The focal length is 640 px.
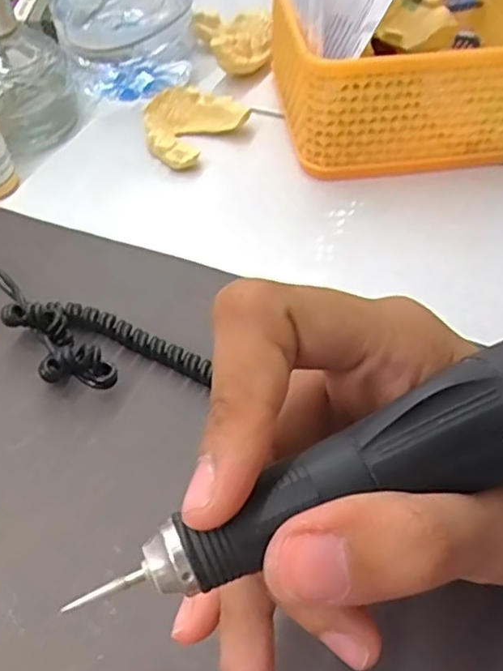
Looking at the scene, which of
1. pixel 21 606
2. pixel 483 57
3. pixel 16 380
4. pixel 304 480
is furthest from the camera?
pixel 483 57

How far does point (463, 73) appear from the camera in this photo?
318 millimetres

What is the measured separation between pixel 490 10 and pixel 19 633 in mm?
409

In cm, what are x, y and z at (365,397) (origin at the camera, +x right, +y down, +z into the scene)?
(2.6, 1.4, 14.6)

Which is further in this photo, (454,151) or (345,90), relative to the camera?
(454,151)

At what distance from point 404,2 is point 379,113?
79 millimetres

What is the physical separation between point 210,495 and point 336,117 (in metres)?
0.259

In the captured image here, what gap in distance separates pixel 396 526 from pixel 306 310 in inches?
1.77

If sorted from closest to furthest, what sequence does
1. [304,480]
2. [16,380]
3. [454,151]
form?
[304,480]
[16,380]
[454,151]

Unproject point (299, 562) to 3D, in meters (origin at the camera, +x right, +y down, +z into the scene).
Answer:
(0.008, 0.040, 0.110)

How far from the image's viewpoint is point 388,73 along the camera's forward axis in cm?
31.3

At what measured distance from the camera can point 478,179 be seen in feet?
1.164

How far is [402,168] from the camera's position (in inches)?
13.87

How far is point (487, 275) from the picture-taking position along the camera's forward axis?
0.316 m

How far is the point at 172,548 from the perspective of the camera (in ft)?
0.385

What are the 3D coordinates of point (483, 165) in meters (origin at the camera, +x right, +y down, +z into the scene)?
(0.127, -0.092, 0.359)

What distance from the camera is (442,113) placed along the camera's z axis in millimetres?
333

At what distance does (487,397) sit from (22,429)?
0.611 ft

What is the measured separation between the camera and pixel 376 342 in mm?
139

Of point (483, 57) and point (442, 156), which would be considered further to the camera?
point (442, 156)

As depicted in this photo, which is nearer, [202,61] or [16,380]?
[16,380]

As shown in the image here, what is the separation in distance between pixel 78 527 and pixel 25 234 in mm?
164

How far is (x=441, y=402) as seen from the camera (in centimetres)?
12.6
